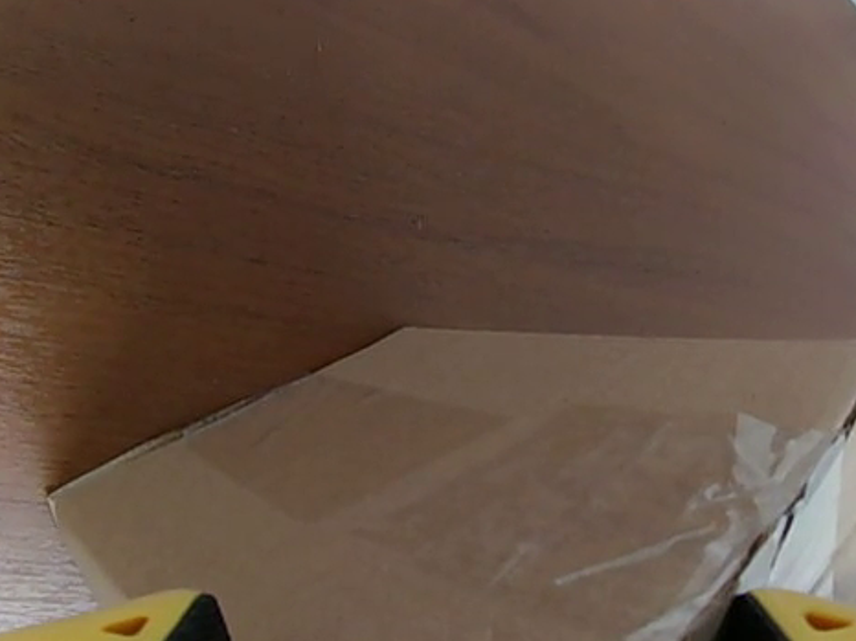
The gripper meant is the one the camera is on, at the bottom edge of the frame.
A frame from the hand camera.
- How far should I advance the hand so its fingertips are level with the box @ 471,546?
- Around 0.022 m
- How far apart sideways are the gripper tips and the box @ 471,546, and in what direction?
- Left: 0.004 m
